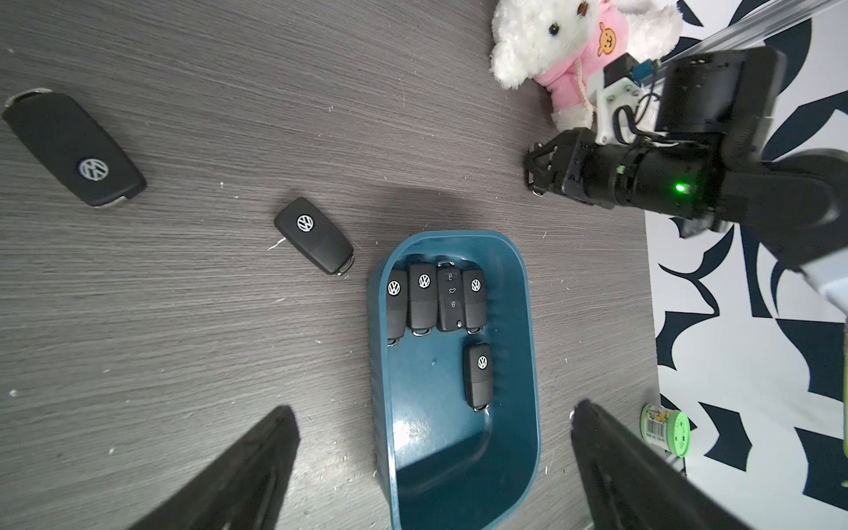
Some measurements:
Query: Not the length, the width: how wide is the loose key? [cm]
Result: ~3.5 cm
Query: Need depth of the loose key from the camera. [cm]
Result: ~24.8 cm
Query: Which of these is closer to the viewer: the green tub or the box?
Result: The box
